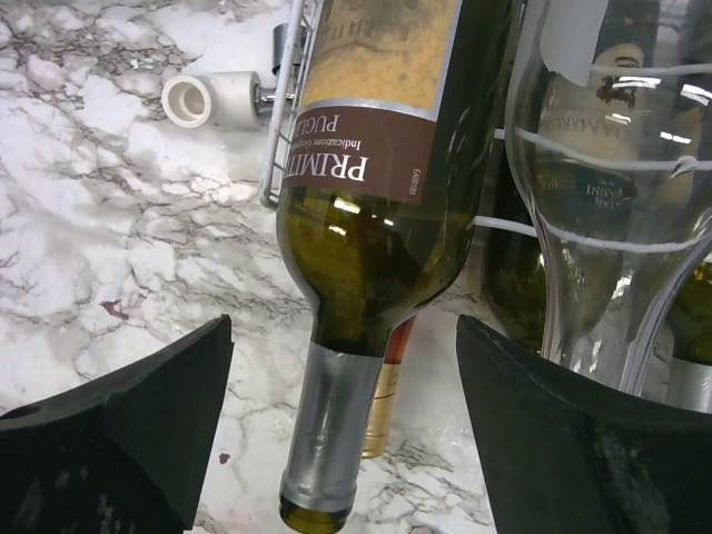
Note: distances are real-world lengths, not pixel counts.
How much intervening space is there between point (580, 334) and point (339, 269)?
82mm

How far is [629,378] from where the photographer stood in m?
0.138

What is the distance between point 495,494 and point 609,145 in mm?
106

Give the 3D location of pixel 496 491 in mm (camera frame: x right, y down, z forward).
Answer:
(34, 54, 106)

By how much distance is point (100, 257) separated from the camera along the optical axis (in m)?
0.351

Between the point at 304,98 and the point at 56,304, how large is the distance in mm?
322

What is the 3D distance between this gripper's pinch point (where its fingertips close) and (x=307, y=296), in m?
0.021

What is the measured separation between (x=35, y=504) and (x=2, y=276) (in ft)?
1.309

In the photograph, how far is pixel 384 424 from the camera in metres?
0.270

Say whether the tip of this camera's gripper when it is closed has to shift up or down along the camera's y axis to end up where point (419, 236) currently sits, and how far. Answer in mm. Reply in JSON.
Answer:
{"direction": "up", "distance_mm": 30}

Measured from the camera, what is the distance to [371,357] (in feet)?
0.513

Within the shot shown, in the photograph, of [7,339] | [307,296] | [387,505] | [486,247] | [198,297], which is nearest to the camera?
[307,296]

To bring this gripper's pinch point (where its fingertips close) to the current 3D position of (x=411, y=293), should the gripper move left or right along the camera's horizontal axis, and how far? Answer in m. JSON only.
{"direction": "right", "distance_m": 0.023}

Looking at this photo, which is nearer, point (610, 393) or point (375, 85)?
point (610, 393)

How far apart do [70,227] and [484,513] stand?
388 millimetres

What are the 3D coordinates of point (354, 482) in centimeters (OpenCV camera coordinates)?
(-0.2, 7.9, 16.1)

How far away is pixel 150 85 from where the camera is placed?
0.346m

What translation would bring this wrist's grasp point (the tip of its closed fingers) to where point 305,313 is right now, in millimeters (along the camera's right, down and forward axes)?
(-34, 12, 175)

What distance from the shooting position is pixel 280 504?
16.1 cm

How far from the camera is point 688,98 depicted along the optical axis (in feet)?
0.397

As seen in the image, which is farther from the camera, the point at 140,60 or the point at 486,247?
the point at 140,60

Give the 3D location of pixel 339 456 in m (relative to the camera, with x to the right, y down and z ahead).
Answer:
(-0.007, 0.067, 0.156)

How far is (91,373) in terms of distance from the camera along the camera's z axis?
351mm

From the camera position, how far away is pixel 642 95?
0.127 meters

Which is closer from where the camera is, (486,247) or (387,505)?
(486,247)

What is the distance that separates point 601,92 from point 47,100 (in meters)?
0.416

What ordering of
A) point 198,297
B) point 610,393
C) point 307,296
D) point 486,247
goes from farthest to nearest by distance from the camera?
point 198,297
point 486,247
point 307,296
point 610,393
